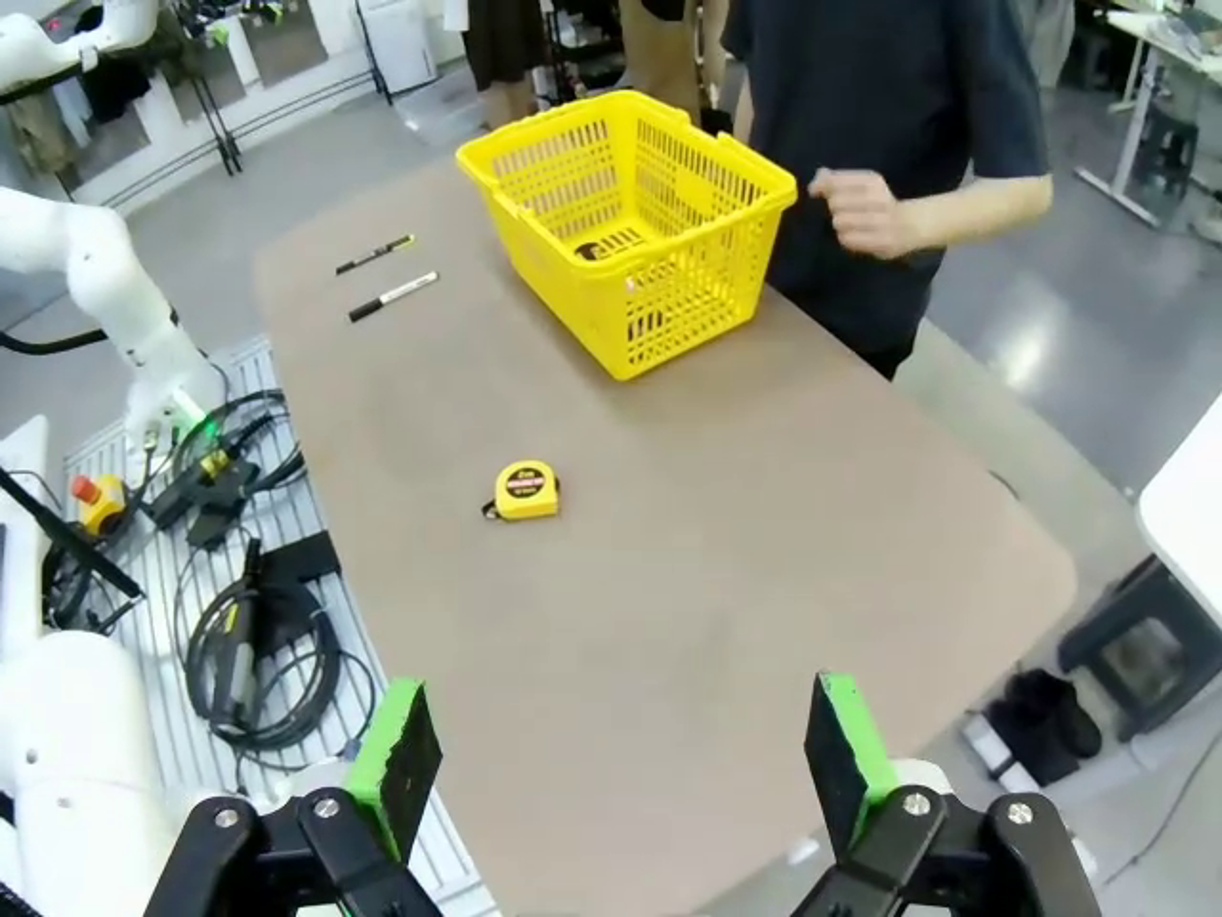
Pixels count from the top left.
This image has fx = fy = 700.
How wide is the tape measure at pixel (x=527, y=486), so I know how far to open the claw?
2.5 inches
Tell which is farther away: the basket at pixel (x=638, y=220) or the tape measure at pixel (x=527, y=486).
The basket
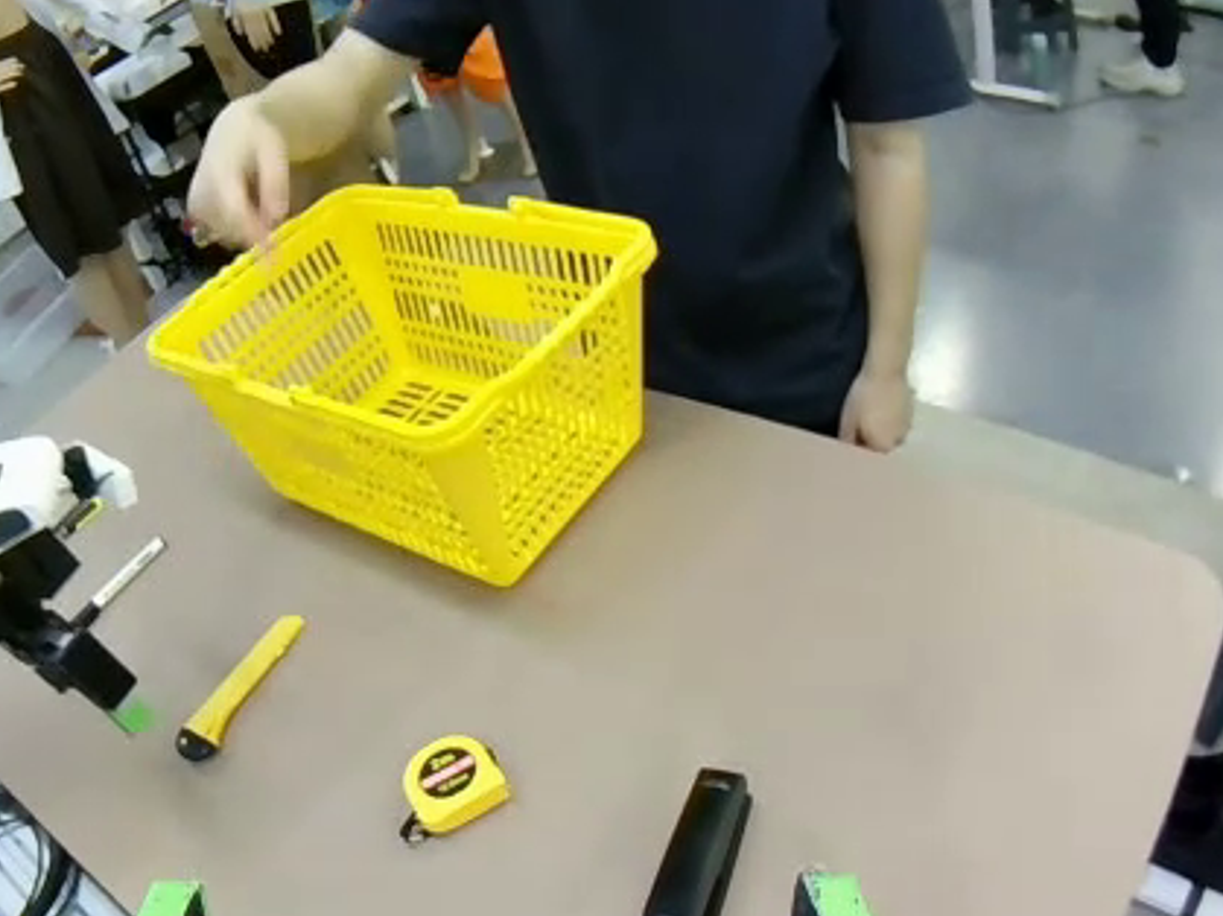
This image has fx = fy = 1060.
Tell which is farther away: the basket at pixel (x=424, y=369) or the tape measure at pixel (x=450, y=780).
The basket
